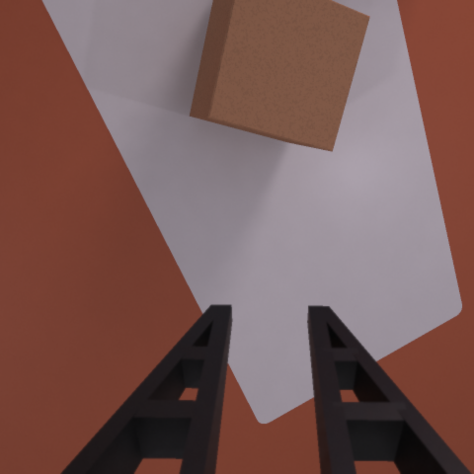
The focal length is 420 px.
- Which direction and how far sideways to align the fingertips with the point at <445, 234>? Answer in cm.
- 15.8 centimetres right
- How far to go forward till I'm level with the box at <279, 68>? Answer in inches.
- about 6.2 inches
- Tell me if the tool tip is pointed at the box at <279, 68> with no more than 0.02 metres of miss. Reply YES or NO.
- NO
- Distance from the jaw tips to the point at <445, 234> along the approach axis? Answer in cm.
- about 25.7 centimetres
